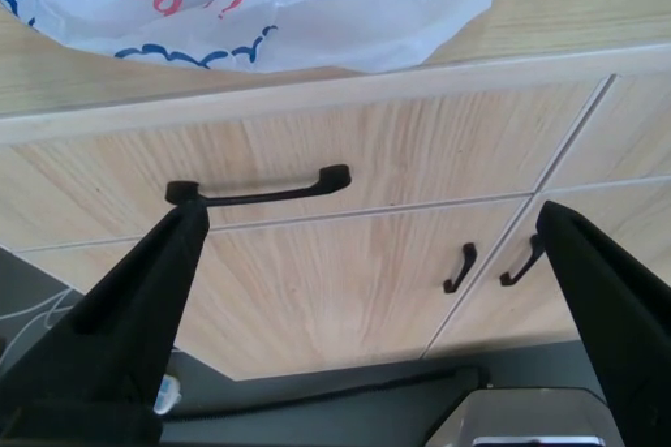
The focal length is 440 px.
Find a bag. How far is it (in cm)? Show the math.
Position in the image: (254, 29)
Edge pixels: (37, 30), (459, 30)
Apparent size = 459 - 37 = 422 px
True size: about 18.2 cm
Depth = focal length * true size / apparent size = 440 * 18.2 / 422 = 19.0 cm
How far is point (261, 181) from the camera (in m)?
0.310
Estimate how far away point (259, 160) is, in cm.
29.1
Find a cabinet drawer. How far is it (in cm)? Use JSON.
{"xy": [317, 299], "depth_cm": 54.6}
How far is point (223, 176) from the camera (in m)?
0.301
